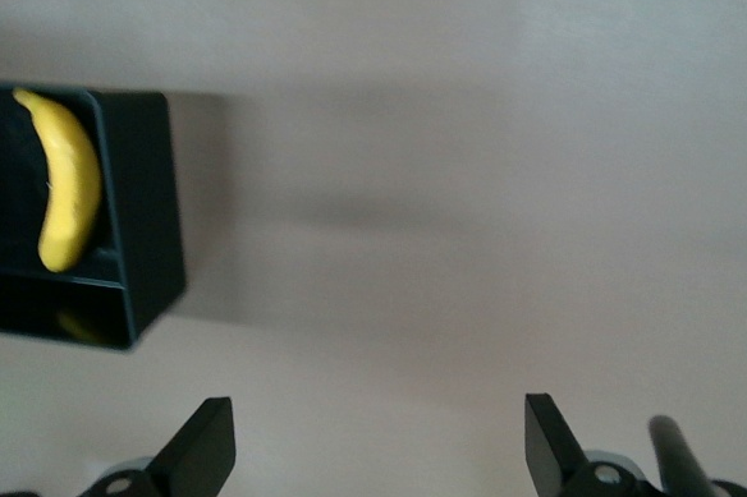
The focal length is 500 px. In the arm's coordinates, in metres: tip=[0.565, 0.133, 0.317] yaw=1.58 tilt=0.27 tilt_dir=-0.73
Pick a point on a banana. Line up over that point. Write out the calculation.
Banana: pixel (74, 176)
Where the gripper would land: (460, 183)
Offset right in the image ≈ -0.358 m
Offset up in the image ≈ 0.008 m
Image right, in the arm's axes = (cos(yaw), sin(yaw)) = (cos(1.58), sin(1.58)) = (-0.009, 1.000)
Image up, in the arm's axes = (-sin(yaw), cos(yaw)) = (-1.000, -0.009)
Move = offset right · image right + offset up · image up = -0.358 · (-0.009, 1.000) + 0.008 · (-1.000, -0.009) = (-0.005, -0.358) m
Target = tip + move = (0.565, 0.133) + (-0.005, -0.358) = (0.560, -0.225) m
Distance to move = √((-0.005)² + (-0.358)²) = 0.358 m
Lined up to begin with (within 0.02 m)? 0.358 ≥ 0.02, so no
